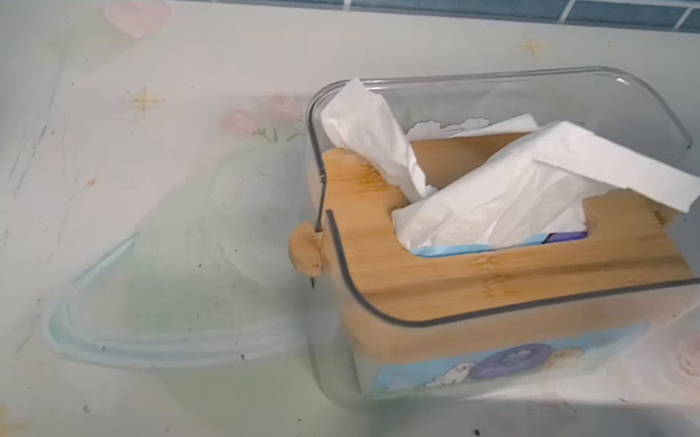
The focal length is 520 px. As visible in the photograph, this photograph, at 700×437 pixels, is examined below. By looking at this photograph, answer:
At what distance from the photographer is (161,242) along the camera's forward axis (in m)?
0.308

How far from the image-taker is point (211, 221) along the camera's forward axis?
0.321 m

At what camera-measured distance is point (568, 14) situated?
1.779 feet

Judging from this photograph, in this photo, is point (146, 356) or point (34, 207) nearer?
point (146, 356)

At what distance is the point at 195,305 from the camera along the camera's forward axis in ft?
0.951

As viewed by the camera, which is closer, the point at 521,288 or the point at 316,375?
the point at 521,288

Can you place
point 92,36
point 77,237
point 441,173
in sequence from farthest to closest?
1. point 92,36
2. point 77,237
3. point 441,173

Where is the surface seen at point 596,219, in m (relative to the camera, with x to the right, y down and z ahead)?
(0.122, 0.001, 0.270)

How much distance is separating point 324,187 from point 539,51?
12.75 inches

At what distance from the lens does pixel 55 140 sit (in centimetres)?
33.6

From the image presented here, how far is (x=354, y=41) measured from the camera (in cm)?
44.4

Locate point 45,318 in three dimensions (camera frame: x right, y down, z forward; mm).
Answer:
(-165, 51, 272)

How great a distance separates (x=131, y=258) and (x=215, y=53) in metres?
0.183

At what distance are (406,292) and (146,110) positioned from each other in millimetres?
241

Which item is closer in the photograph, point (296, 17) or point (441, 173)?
point (441, 173)

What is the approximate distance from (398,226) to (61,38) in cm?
31.6

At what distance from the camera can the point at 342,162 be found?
0.866ft

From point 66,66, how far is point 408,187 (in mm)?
288

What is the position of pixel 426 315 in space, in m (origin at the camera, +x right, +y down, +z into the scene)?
(0.031, 0.039, 0.223)

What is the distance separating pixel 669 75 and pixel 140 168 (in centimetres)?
45.9

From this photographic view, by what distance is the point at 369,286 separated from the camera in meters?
0.227

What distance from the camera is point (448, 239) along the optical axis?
242 millimetres

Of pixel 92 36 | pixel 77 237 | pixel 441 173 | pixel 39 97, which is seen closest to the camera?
pixel 441 173
